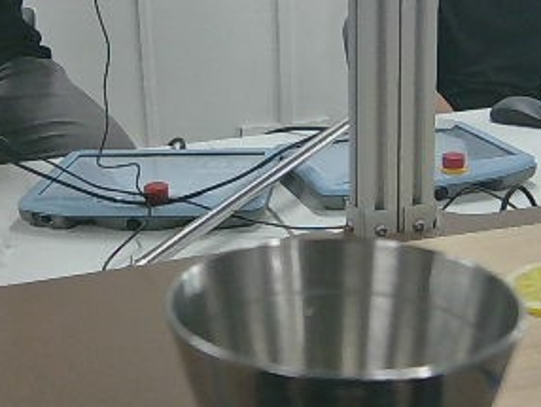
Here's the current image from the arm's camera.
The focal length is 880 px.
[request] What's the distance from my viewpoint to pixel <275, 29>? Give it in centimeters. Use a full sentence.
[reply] The depth of pixel <275, 29> is 263.5 centimeters.
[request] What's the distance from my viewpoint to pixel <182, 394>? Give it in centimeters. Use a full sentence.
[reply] The depth of pixel <182, 394> is 49.9 centimeters.
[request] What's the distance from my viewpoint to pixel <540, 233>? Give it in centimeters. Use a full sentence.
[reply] The depth of pixel <540, 233> is 65.8 centimeters.
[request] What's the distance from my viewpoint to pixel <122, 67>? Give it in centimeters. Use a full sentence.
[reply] The depth of pixel <122, 67> is 252.4 centimeters.
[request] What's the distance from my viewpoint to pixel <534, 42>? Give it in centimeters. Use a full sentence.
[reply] The depth of pixel <534, 42> is 187.6 centimeters.
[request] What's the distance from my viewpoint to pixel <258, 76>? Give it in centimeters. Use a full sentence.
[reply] The depth of pixel <258, 76> is 266.7 centimeters.
